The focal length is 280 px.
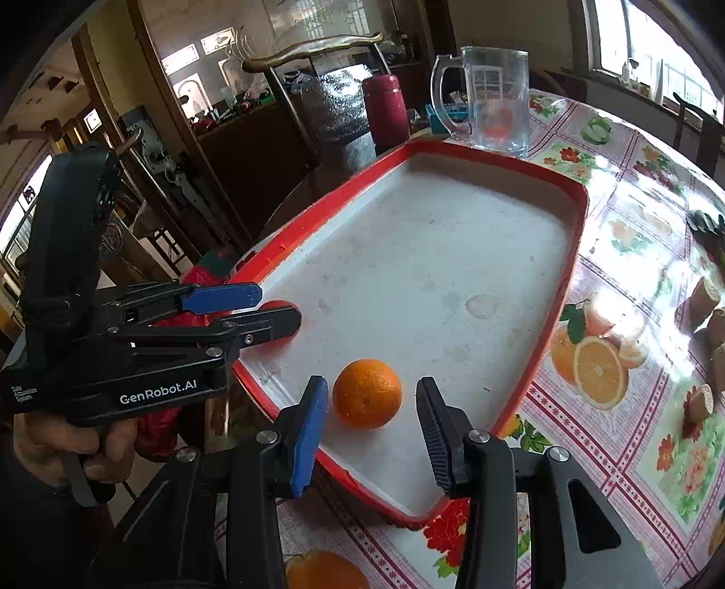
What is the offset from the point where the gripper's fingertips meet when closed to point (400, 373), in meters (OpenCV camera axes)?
(0.017, -0.001, 0.031)

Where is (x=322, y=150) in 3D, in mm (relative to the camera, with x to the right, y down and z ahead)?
(-122, -417, 630)

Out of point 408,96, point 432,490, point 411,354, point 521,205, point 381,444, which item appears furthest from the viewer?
point 408,96

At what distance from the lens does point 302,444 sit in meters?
0.078

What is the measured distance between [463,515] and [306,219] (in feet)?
0.800

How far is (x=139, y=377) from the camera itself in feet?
0.238

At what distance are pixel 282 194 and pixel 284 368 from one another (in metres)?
1.090

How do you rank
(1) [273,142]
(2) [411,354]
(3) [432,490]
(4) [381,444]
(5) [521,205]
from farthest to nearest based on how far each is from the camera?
1. (1) [273,142]
2. (5) [521,205]
3. (2) [411,354]
4. (4) [381,444]
5. (3) [432,490]

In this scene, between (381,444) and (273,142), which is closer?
(381,444)

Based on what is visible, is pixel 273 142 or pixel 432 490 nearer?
pixel 432 490

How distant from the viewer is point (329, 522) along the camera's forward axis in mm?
117

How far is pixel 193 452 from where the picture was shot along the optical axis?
0.065 meters

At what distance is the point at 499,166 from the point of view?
244 millimetres

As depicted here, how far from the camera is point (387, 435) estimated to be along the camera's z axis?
13.9 cm

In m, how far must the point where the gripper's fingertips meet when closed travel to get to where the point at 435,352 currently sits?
0.052

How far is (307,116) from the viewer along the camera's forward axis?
56.5 centimetres

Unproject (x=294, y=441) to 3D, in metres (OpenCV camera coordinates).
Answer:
(-0.023, 0.040, 0.077)

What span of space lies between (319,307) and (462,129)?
0.935ft

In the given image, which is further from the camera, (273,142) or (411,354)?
(273,142)

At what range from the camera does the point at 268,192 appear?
1.043 meters

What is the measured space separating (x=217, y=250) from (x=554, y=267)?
722 mm

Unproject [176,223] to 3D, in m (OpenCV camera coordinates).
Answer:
(-0.502, -0.228, 0.568)

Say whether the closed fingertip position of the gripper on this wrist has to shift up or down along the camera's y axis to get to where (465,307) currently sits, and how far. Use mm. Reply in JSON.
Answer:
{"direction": "up", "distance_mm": 39}

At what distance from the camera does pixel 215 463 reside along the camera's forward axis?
0.067 metres

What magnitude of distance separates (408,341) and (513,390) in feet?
0.232

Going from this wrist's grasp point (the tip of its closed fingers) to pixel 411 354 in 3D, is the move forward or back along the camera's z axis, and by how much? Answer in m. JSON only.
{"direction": "forward", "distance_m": 0.036}

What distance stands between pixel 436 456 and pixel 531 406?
83 millimetres
